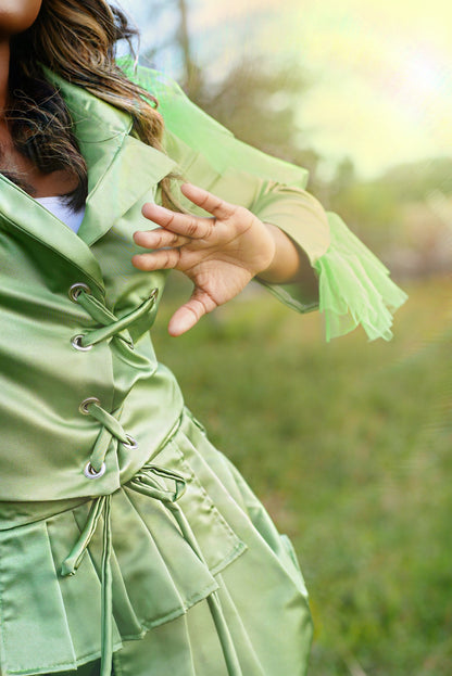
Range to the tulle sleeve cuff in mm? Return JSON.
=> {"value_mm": 1050}
